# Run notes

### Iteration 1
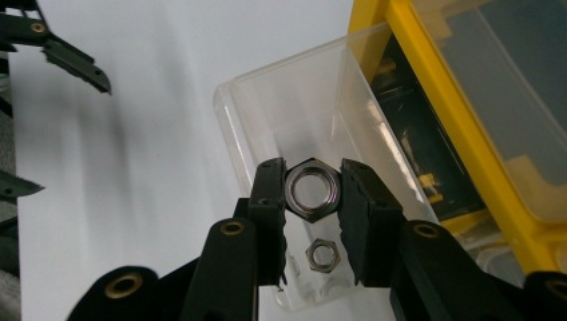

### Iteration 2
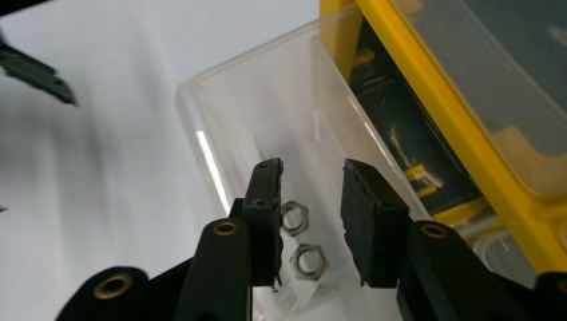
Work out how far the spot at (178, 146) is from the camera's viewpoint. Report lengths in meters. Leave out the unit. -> 0.247
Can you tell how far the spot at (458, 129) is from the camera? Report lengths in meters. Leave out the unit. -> 0.106
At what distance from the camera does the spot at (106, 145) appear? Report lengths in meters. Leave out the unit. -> 0.254
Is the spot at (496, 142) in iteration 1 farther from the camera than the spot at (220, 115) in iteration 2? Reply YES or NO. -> NO
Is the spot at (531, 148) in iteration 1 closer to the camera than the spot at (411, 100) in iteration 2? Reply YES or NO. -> YES
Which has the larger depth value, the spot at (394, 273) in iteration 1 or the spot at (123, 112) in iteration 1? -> spot at (123, 112) in iteration 1
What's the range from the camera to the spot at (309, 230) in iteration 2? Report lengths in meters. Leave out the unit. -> 0.215
